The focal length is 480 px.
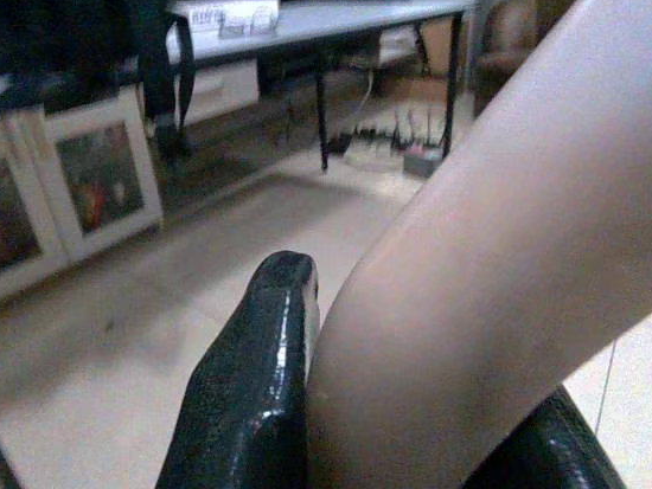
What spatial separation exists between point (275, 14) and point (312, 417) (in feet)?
4.124

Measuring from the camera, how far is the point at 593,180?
0.184ft

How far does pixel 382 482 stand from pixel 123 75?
0.652 metres

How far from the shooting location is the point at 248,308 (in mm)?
72

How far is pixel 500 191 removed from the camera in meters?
0.058

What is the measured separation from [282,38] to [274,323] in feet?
2.861

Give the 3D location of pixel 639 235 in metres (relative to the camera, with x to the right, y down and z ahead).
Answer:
(0.037, -0.001, 0.057)

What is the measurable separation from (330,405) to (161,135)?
2.031ft

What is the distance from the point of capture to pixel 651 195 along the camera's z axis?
55 mm

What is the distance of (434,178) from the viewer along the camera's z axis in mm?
66

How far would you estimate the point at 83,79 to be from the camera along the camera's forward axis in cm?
57.5

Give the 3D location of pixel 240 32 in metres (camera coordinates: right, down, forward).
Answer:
(-0.169, -0.417, 0.922)

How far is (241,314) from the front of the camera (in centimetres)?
7.2

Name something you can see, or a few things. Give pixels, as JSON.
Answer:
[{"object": "dustpan", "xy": [510, 257]}]

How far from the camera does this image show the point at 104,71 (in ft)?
1.867
